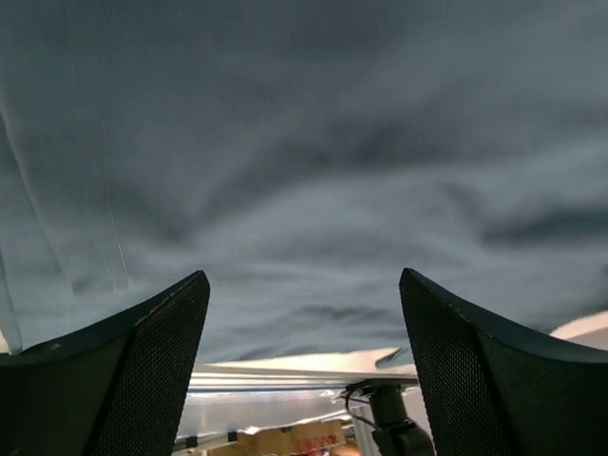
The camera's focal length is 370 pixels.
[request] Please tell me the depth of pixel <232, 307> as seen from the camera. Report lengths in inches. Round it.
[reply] Around 9 inches.
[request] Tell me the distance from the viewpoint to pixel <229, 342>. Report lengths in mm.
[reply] Its depth is about 274 millimetres.
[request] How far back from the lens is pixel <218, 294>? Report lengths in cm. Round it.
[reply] Looks like 20 centimetres.
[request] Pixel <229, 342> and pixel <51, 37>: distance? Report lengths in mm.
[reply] Somewhere around 233 millimetres.
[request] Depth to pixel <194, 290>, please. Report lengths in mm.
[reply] That's 128 millimetres.
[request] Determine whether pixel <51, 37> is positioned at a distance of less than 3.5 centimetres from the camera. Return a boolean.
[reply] False
